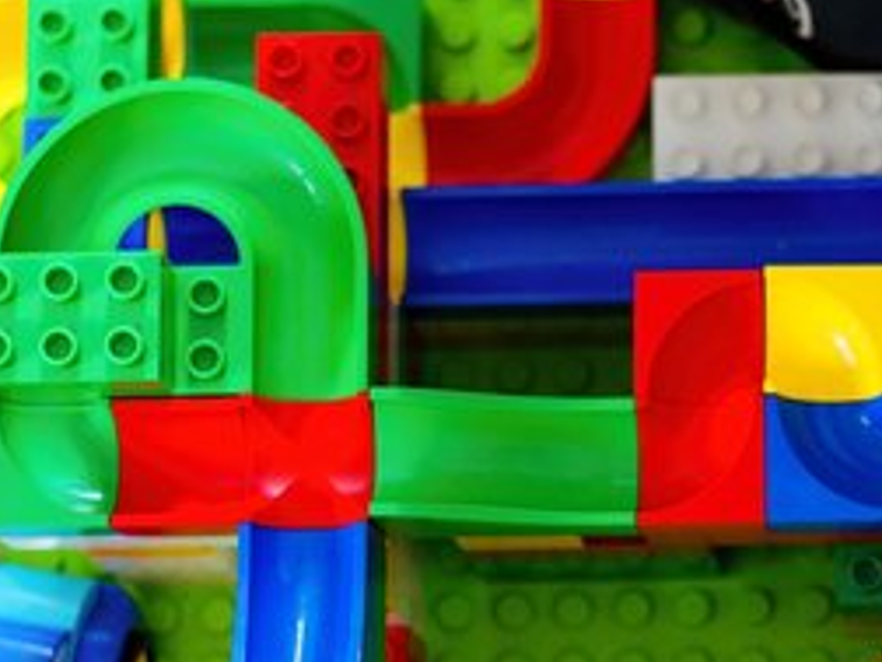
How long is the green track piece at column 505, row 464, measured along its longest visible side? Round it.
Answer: 6 cm.
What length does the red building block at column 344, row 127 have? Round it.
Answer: 9 cm.
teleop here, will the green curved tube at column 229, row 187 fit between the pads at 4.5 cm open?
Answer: Nope.
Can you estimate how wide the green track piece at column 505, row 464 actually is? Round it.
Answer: 3 cm.
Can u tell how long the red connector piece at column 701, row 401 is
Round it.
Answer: 6 cm.
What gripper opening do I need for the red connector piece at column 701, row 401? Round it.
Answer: 3 cm.
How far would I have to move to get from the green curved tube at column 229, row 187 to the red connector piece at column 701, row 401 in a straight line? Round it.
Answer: 12 cm.
